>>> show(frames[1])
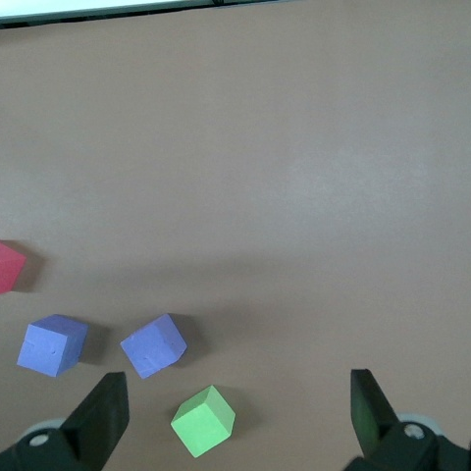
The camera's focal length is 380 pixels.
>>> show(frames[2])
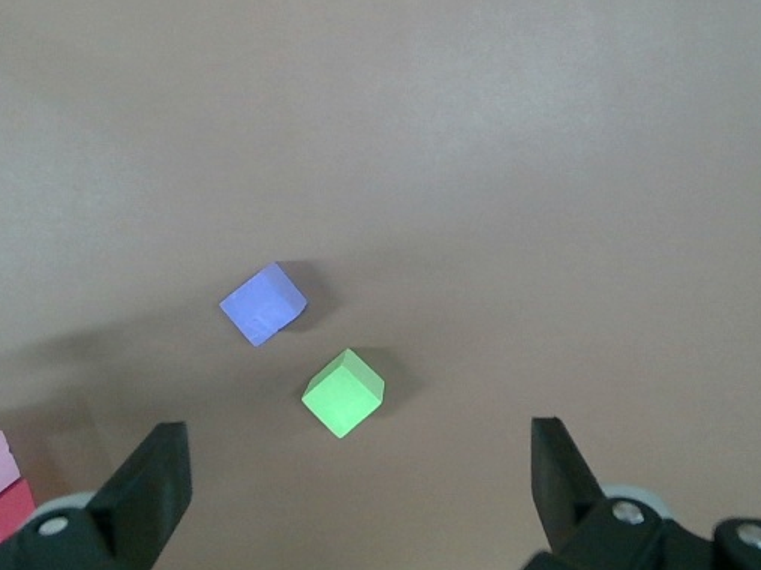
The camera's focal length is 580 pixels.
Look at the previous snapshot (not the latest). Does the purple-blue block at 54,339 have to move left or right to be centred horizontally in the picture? Right.
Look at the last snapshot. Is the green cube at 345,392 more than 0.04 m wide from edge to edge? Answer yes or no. Yes.
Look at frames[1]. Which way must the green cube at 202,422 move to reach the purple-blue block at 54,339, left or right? Left.
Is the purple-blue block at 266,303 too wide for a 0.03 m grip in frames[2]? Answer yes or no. Yes.
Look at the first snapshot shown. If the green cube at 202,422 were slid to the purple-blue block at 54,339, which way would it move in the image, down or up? Up.
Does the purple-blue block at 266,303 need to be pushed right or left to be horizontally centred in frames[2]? Right.
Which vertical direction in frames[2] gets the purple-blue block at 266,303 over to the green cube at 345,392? Down.
